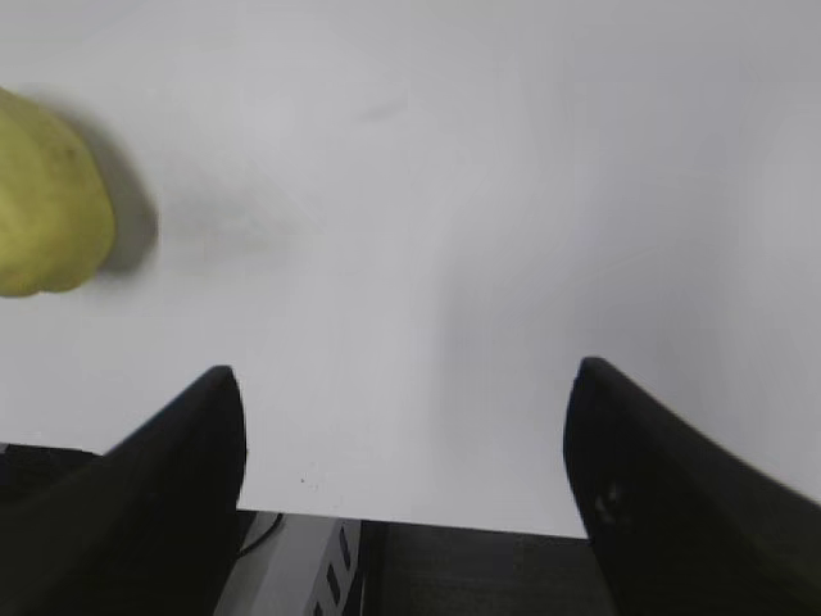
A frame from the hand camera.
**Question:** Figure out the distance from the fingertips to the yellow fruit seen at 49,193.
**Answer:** 171 millimetres

